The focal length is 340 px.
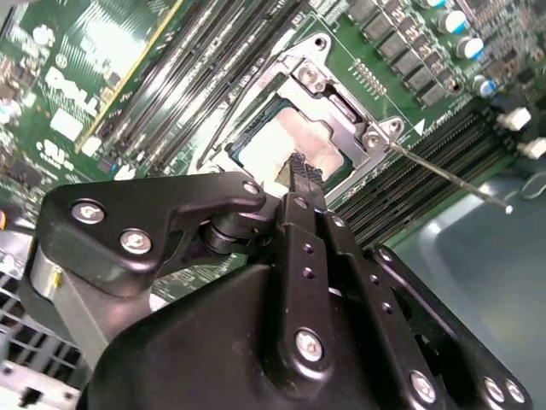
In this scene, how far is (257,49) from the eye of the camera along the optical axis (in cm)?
15.1

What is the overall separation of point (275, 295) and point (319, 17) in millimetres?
125

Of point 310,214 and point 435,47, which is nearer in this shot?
point 310,214

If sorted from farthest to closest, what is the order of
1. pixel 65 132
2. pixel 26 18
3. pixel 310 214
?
pixel 65 132, pixel 26 18, pixel 310 214

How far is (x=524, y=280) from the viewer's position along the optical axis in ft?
0.477

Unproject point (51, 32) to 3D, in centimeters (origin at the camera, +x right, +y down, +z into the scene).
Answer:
(-9.8, -7.6, 15.0)

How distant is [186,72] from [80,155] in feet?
0.254

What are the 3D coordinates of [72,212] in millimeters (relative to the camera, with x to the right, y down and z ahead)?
(-41, 2, 69)

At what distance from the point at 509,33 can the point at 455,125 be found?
0.043 meters

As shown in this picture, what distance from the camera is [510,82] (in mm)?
159

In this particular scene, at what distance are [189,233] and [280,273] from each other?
32 mm

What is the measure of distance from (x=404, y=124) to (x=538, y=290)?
93mm

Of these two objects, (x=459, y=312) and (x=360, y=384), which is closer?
(x=360, y=384)

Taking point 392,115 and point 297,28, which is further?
point 392,115

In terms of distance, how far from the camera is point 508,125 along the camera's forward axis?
0.154 metres

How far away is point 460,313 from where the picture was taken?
0.156 metres

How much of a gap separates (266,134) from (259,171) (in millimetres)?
20

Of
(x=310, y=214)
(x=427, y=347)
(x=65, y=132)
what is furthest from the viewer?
(x=65, y=132)

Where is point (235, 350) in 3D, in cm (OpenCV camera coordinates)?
(-0.7, 2.7, 6.3)

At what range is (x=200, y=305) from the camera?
68 mm

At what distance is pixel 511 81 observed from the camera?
0.520ft

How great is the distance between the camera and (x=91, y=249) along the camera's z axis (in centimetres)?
6.6

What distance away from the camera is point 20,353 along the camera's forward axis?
210 millimetres
